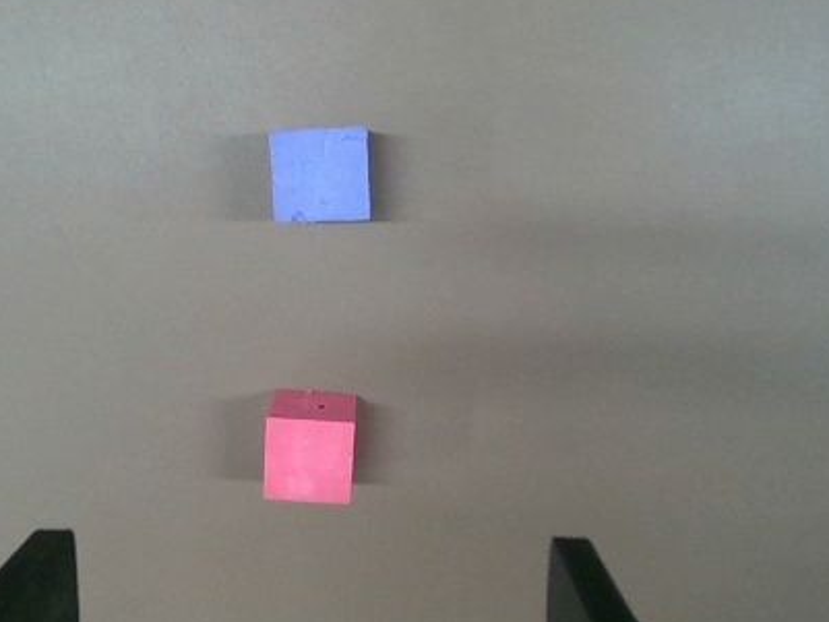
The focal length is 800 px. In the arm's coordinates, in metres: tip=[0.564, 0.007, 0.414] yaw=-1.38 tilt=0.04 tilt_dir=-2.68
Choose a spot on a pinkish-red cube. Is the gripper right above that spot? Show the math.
Pinkish-red cube: pixel (309, 424)
Where the gripper would land: (344, 291)
Error right in the image ≈ -0.024 m
Error up in the image ≈ -0.082 m
Image right, in the arm's axes = (cos(yaw), sin(yaw)) = (cos(-1.38), sin(-1.38)) = (0.190, -0.982)
Image up, in the arm's axes = (-sin(yaw), cos(yaw)) = (0.982, 0.190)
Move = error right × image right + error up × image up = -0.024 × (0.190, -0.982) + (-0.082) × (0.982, 0.190) = (-0.085, 0.008) m
Target = tip + move = (0.564, 0.007) + (-0.085, 0.008) = (0.479, 0.015) m
Distance to move = √((-0.085)² + 0.008²) = 0.085 m
Lined up (within 0.02 m)? 0.085 ≥ 0.02, so no
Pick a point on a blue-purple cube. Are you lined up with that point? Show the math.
Blue-purple cube: pixel (319, 166)
Where the gripper would land: (344, 291)
Error right in the image ≈ -0.013 m
Error up in the image ≈ 0.089 m
Image right, in the arm's axes = (cos(yaw), sin(yaw)) = (cos(-1.38), sin(-1.38)) = (0.190, -0.982)
Image up, in the arm's axes = (-sin(yaw), cos(yaw)) = (0.982, 0.190)
Move = error right × image right + error up × image up = -0.013 × (0.190, -0.982) + 0.089 × (0.982, 0.190) = (0.085, 0.030) m
Target = tip + move = (0.564, 0.007) + (0.085, 0.030) = (0.649, 0.037) m
Distance to move = √(0.085² + 0.030²) = 0.090 m
Lined up (within 0.02 m)? 0.090 ≥ 0.02, so no
